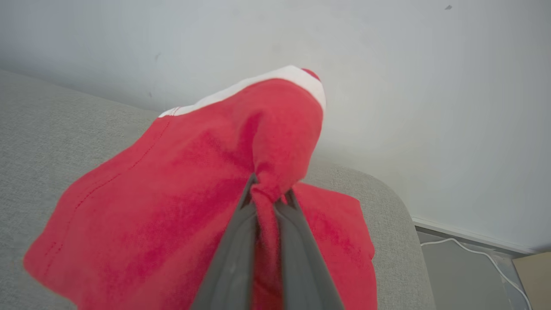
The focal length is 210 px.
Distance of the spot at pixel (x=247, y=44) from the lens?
31.5 cm
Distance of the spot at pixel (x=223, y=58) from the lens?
34.0 cm
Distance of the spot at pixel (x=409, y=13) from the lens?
25.7 cm
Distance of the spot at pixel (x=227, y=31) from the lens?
30.3 cm
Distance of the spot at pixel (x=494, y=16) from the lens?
24.2 cm
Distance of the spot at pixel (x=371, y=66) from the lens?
32.3 cm
